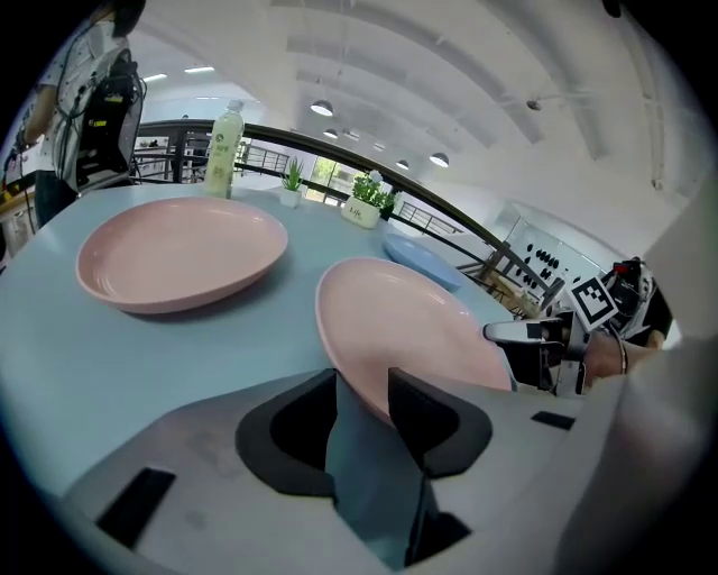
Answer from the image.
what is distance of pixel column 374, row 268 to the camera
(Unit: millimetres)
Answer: ~205 mm
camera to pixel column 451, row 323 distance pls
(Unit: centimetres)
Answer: ~20.4 cm
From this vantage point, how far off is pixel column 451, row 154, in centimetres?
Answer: ~394.7 cm
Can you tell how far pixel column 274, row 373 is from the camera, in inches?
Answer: ~4.0 in
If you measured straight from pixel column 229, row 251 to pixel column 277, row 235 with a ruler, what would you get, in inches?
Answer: ~2.5 in
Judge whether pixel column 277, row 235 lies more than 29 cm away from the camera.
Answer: no
